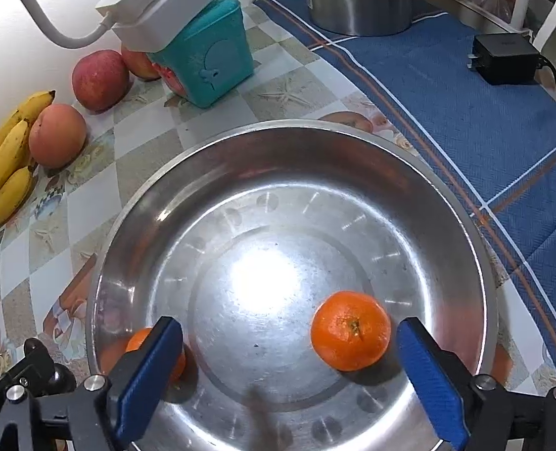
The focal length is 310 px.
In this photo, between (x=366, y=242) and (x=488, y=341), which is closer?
(x=488, y=341)

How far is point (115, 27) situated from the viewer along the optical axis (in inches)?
6.36

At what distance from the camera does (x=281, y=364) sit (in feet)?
0.525

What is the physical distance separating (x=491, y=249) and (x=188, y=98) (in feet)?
0.896

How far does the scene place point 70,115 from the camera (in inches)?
9.93

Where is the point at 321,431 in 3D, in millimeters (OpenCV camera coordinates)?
(24, 114, 138)

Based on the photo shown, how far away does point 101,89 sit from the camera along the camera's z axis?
27.6 cm

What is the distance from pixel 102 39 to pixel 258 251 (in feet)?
1.190

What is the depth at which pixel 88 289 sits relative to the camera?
205mm

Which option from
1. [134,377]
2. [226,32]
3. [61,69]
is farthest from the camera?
[61,69]

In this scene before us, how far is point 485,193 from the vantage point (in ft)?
0.576

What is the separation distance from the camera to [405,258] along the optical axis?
0.169m

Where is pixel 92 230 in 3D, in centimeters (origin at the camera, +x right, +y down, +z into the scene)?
(-16.0, 0.3, 22.7)

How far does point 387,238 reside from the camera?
0.176 meters

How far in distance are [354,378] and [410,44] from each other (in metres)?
0.314

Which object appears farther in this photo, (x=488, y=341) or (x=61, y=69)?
(x=61, y=69)

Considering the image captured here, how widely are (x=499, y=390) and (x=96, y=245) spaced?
26.9 cm
